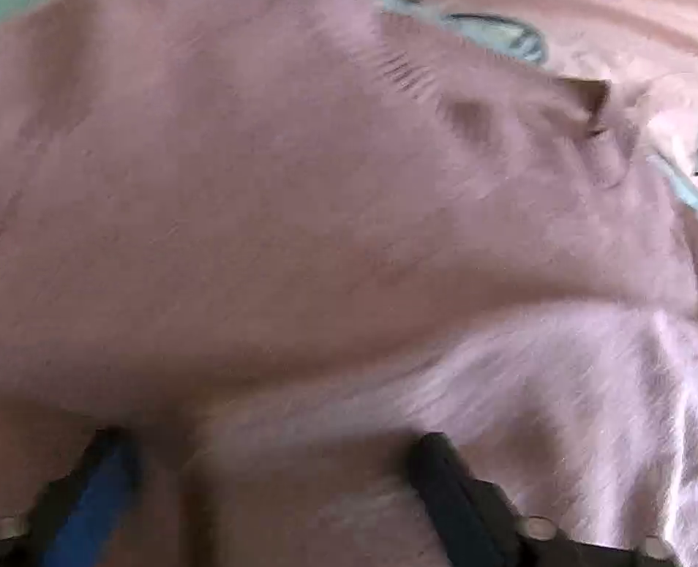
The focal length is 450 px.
the mauve knit garment at (211, 192) distance to camera:
128 millimeters.
the surface at (563, 447) distance to camera:
133 millimeters.
the surface at (580, 402) distance to camera:
143 millimeters.
the surface at (73, 135) distance to camera:
113 millimeters.
